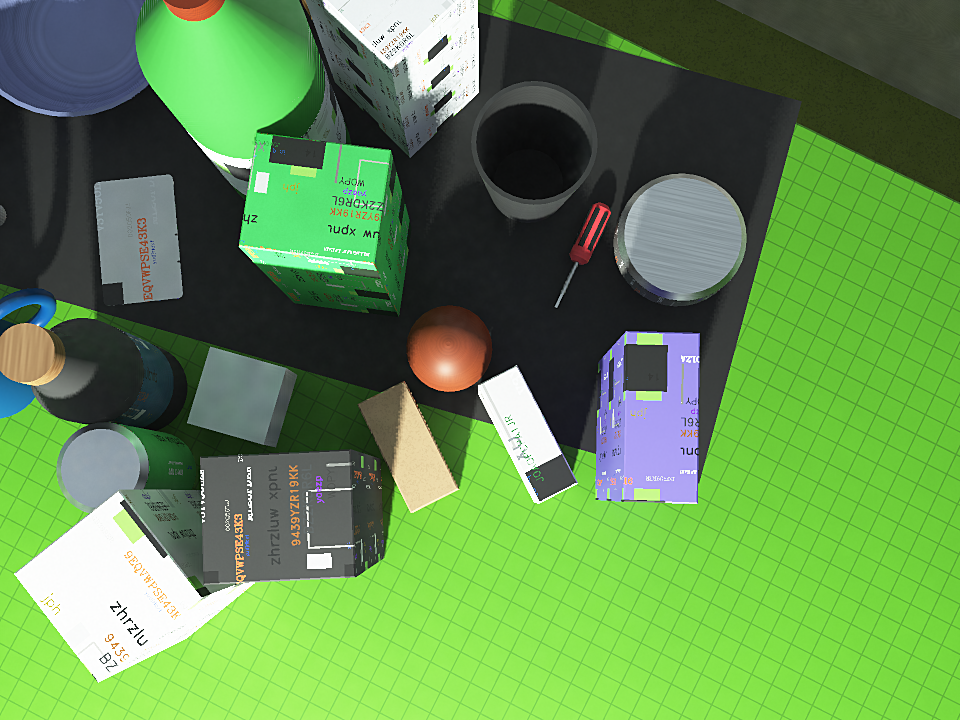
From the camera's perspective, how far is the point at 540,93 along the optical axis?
31.78 inches

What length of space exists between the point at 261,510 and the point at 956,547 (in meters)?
0.476

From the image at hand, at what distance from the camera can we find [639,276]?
0.861 m

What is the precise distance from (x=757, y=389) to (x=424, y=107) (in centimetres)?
29.1

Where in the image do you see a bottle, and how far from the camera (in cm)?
(95, 373), 71.9 cm

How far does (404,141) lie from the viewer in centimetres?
86.7

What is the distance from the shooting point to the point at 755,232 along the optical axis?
0.898 metres

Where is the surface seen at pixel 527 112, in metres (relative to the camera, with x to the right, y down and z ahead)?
(0.030, -0.157, 0.837)

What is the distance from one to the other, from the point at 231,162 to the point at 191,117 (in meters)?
0.087

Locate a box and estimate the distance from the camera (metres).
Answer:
(408, 446), 0.846 metres

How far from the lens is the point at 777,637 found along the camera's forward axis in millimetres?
871

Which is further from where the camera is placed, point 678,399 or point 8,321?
point 8,321

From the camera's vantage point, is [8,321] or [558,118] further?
[8,321]

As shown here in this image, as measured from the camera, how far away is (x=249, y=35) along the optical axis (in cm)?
63.5

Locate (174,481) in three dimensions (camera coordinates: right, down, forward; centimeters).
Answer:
(-19.0, 7.6, 82.0)

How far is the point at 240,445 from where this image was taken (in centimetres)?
88.5

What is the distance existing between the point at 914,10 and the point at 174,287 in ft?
2.848

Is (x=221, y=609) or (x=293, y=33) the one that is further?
(x=221, y=609)

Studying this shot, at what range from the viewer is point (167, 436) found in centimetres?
84.8
